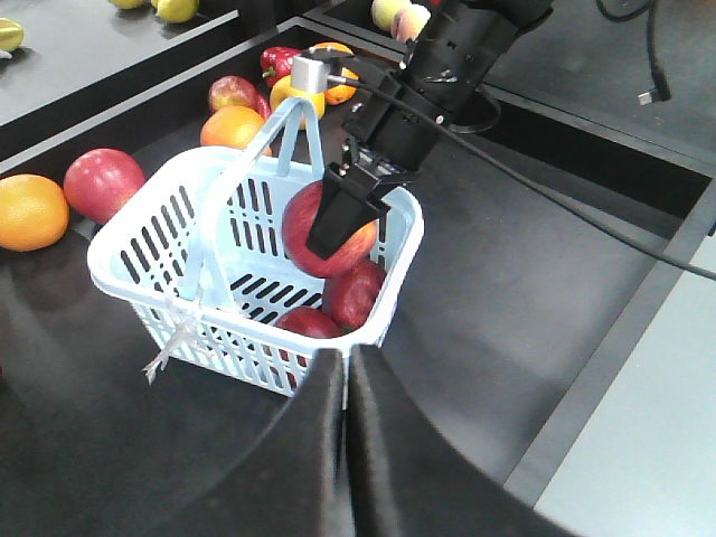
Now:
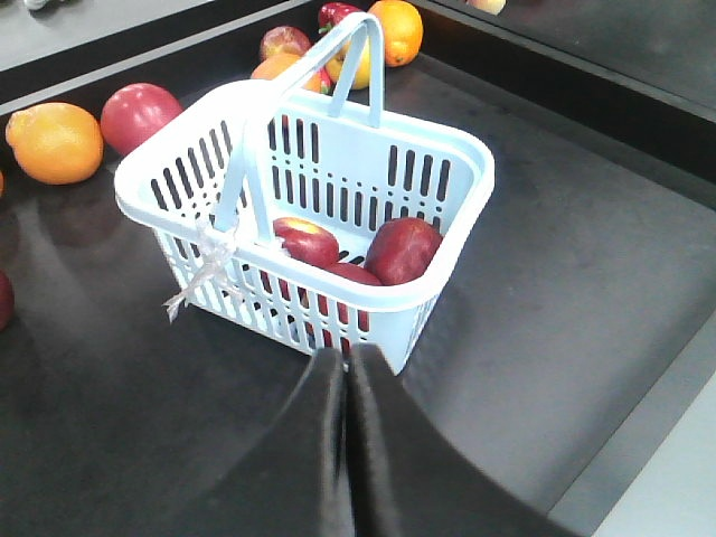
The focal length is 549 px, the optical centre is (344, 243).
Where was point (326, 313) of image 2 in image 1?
[287, 360]
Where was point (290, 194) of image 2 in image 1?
[249, 241]
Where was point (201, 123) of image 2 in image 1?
[161, 192]
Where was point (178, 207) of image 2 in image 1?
[147, 270]
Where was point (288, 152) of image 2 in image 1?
[243, 206]
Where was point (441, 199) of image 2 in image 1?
[382, 241]
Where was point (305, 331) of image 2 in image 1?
[271, 373]
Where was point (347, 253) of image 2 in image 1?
[306, 291]
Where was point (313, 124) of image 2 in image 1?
[264, 182]
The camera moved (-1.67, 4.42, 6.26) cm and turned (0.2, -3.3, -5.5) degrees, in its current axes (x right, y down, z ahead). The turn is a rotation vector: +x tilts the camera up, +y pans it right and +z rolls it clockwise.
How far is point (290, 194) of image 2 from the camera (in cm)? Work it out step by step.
In image 1: (249, 241)
Lens distortion: small
With the camera's turn undone = (249, 241) rotated by (-0.2, 3.3, 5.5) degrees = (282, 235)
Parallax in y = 235 − 194 = 41 px
Pixels from centre = 235 − 243 = -8 px
Depth = (focal length × move down − pixels from centre × move ahead) / parallax = (549 × 4.42 − (-8) × 6.26) / 41 = (2426.58 − (-50.08)) / 41 = 2476.66 / 41 = 60.4 cm
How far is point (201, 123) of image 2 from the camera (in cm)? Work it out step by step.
In image 1: (161, 192)
Lens distortion: small
With the camera's turn undone = (161, 192) rotated by (-0.2, 3.3, 5.5) degrees = (201, 179)
Parallax in y = 179 − 123 = 56 px
Pixels from centre = 179 − 243 = -64 px
Depth = (focal length × move down − pixels from centre × move ahead) / parallax = (549 × 4.42 − (-64) × 6.26) / 56 = (2426.58 − (-400.64)) / 56 = 2827.22 / 56 = 50.5 cm
